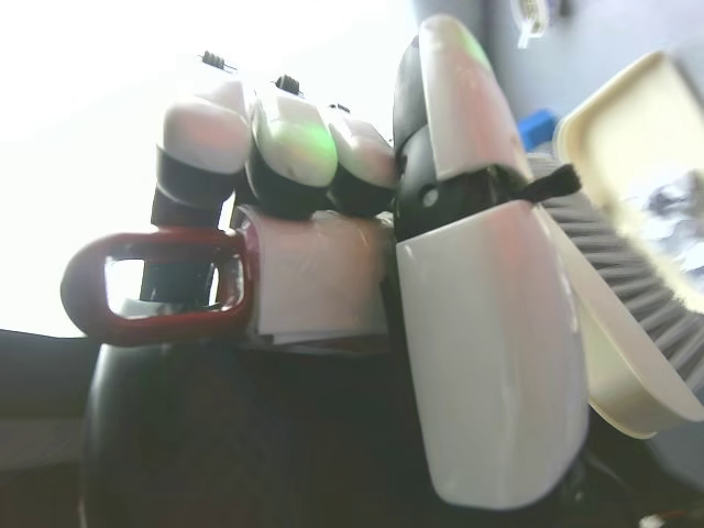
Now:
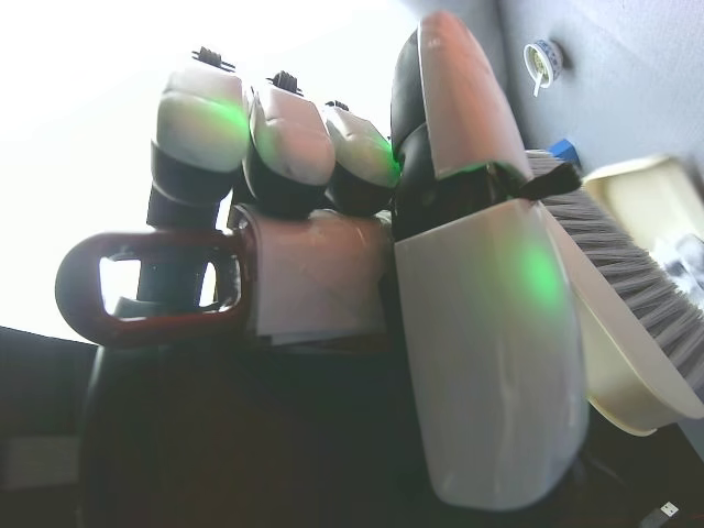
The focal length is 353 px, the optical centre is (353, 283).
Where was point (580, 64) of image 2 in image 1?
[579, 12]
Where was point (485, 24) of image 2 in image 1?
out of view
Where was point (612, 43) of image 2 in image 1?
out of view
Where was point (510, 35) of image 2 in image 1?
out of view
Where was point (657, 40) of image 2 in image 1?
out of view
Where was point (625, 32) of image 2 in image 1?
out of view
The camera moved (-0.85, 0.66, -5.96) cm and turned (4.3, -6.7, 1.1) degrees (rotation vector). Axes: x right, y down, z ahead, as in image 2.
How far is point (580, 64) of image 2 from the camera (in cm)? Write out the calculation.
Match in image 1: (579, 12)
Lens distortion: too large to triangulate
Depth by eye ~ 28.9 cm
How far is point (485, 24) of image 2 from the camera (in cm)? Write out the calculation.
Match in image 1: out of view, so can't triangulate
Depth by eye ~ 37.4 cm
